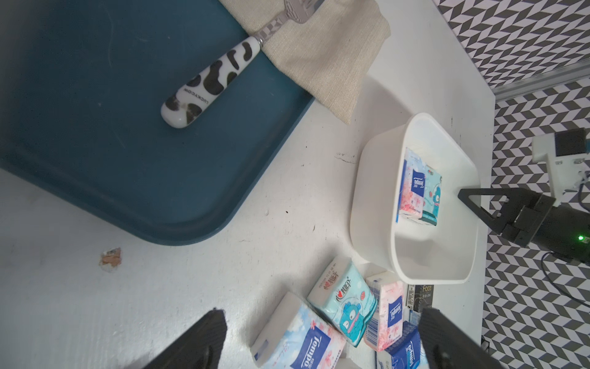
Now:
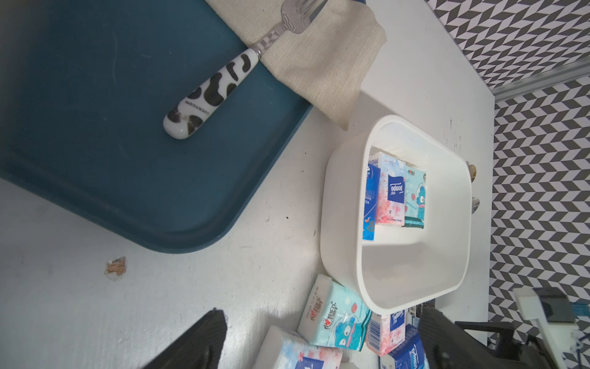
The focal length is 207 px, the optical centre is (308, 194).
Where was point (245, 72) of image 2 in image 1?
[246, 61]
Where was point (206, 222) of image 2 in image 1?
[204, 214]
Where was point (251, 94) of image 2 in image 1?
[251, 84]
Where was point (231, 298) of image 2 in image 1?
[229, 292]
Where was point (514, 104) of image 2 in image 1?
[515, 104]
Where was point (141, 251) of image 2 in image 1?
[137, 243]
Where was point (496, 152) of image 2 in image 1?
[495, 152]
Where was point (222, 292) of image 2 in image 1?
[220, 286]
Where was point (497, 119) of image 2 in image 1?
[497, 119]
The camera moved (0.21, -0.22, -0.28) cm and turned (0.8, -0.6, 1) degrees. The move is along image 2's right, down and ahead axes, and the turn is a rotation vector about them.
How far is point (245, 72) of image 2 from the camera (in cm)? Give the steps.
Match in image 1: (246, 61)
Lens distortion: small, but non-square pixels can throw off triangulation
Depth by eye ≈ 15.1 cm
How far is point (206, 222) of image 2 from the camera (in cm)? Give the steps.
Match in image 1: (204, 214)
Lens distortion: small
Without the rotation = (204, 214) rotated by (-0.8, 0.6, -1) degrees = (207, 219)
Disparity in y = 219 − 222 = -3 px, too small to triangulate
Depth by eye ≈ 14.8 cm
